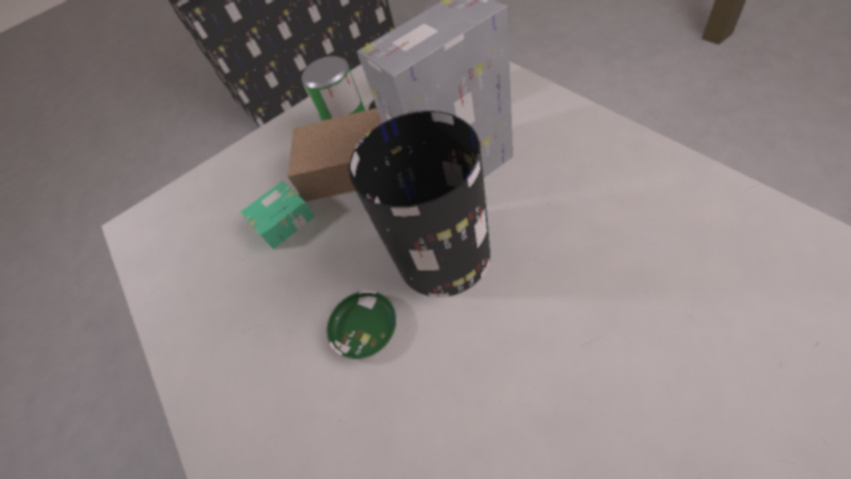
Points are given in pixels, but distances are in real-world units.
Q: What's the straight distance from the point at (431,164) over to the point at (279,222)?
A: 0.236 meters
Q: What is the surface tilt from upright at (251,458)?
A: 90 deg
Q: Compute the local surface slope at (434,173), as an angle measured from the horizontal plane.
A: 89 deg
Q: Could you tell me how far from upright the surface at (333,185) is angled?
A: 0 deg
